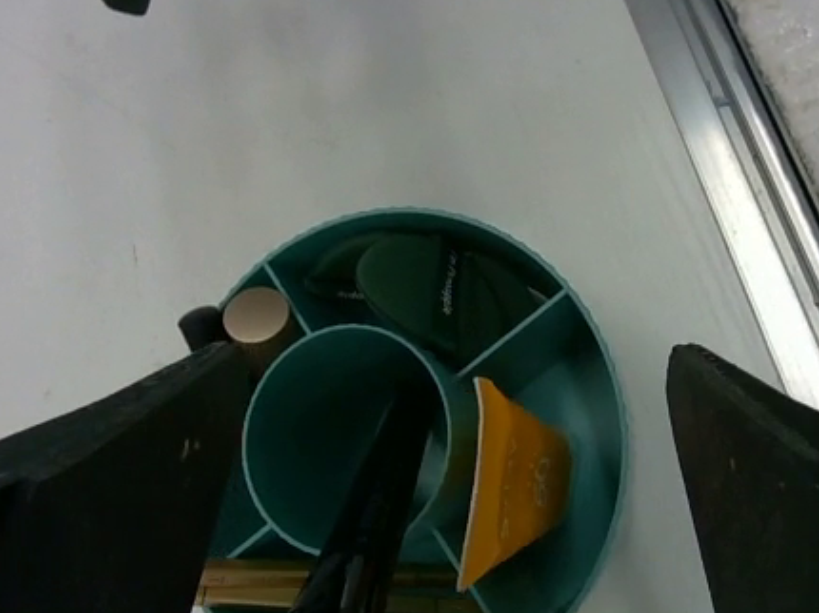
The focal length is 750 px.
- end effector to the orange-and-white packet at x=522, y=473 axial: 0.010 m
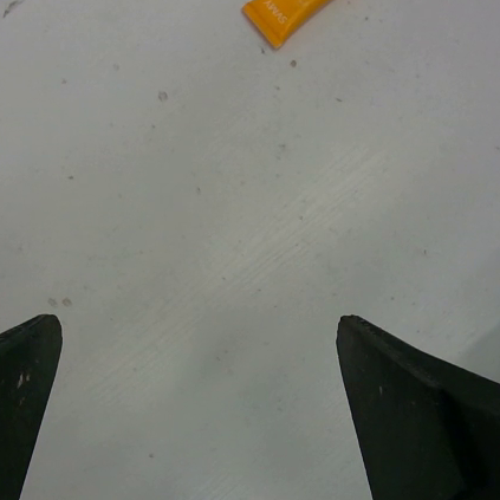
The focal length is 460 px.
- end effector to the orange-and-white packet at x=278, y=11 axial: 0.308 m
